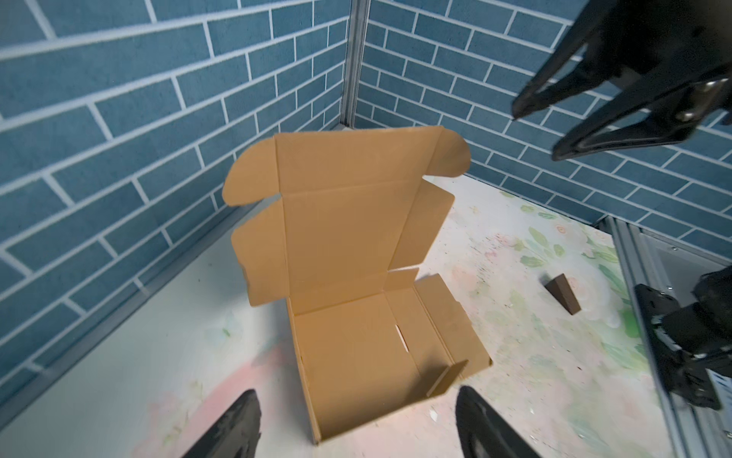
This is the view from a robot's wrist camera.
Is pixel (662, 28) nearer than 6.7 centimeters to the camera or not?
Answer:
No
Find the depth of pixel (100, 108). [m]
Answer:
0.250 meters
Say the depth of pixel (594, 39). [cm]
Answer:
17.2 centimeters
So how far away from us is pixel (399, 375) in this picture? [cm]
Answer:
33.8 centimeters
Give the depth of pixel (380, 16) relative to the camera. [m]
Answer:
0.588 meters
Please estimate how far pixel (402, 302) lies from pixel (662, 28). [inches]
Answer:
13.4 inches
